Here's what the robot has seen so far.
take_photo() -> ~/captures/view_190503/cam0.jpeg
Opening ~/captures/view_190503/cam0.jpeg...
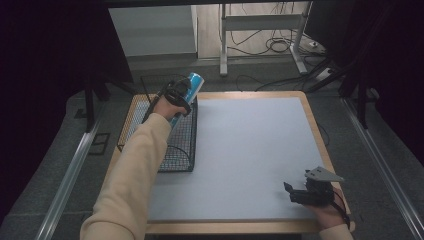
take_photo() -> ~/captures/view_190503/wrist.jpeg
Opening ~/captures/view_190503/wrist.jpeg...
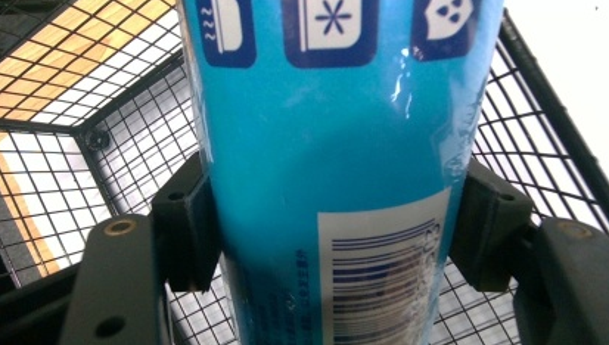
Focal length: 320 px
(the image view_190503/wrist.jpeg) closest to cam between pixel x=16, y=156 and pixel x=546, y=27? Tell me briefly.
That would be pixel x=546, y=27.
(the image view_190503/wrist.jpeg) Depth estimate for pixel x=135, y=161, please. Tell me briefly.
Around 20.9 centimeters.
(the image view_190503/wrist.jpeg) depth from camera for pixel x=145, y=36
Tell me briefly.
Around 19.3 centimeters.
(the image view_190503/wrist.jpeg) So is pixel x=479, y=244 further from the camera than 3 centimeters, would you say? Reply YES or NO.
YES
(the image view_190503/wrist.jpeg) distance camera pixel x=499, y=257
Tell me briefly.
I'd say 8.0 centimeters.
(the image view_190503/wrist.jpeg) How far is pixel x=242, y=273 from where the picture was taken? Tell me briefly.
That's 7.8 centimeters.
